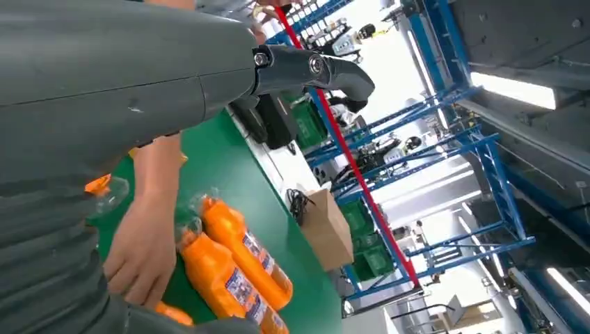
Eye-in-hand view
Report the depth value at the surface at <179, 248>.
464 mm
